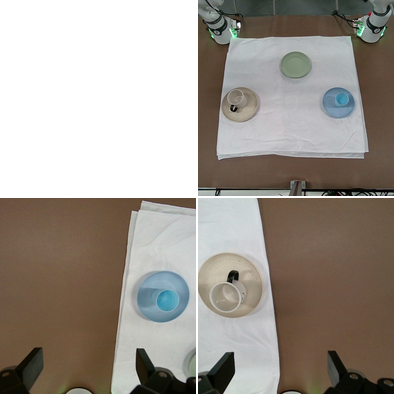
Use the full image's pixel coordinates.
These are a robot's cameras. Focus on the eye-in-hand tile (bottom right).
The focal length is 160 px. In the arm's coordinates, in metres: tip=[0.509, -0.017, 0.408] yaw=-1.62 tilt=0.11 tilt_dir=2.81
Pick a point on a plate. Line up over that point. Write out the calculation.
Plate: pixel (252, 278)
Going straight down, the gripper lands at: (290, 288)
Error right in the image ≈ -0.133 m
Error up in the image ≈ 0.039 m
Image right, in the arm's axes = (cos(yaw), sin(yaw)) = (cos(-1.62), sin(-1.62)) = (-0.049, -0.999)
Image up, in the arm's axes = (-sin(yaw), cos(yaw)) = (0.999, -0.049)
Move = error right × image right + error up × image up = -0.133 × (-0.049, -0.999) + 0.039 × (0.999, -0.049) = (0.045, 0.131) m
Target = tip + move = (0.509, -0.017) + (0.045, 0.131) = (0.554, 0.114) m
Distance to move = √(0.045² + 0.131²) = 0.139 m
Lined up before the move (within 0.02 m)? 0.139 ≥ 0.02, so no
